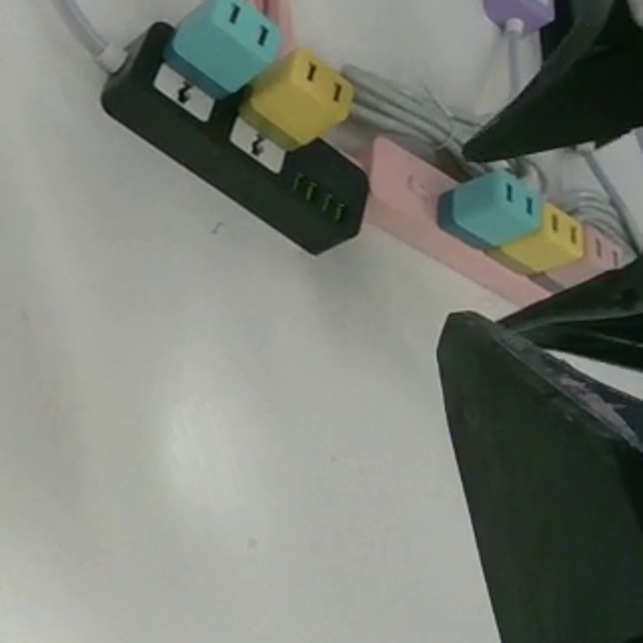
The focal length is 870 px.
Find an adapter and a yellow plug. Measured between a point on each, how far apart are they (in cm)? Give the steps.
Adapter: pixel (303, 189), depth ~ 47.3 cm
Yellow plug: pixel (297, 107), depth ~ 43.7 cm
Difference across the image ~ 4.1 cm
Depth difference = 47.3 - 43.7 = 3.6 cm
Straight-line distance = sqrt(difference across the image**2 + depth difference**2) = sqrt(4.1**2 + 3.6**2) = 5.5 cm
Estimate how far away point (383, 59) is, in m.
0.599
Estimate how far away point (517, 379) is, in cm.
11.2
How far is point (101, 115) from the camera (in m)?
0.445
